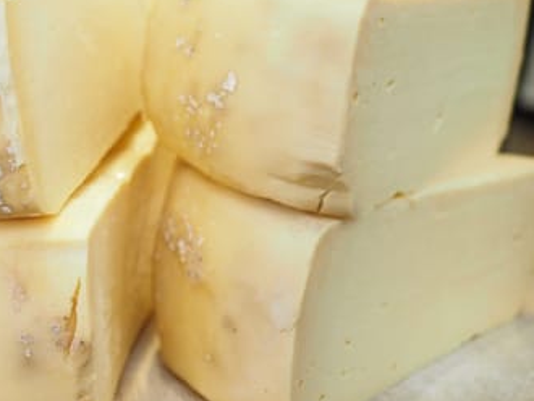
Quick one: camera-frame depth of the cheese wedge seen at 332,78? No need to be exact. The cheese wedge seen at 332,78 is at a depth of 71 cm.
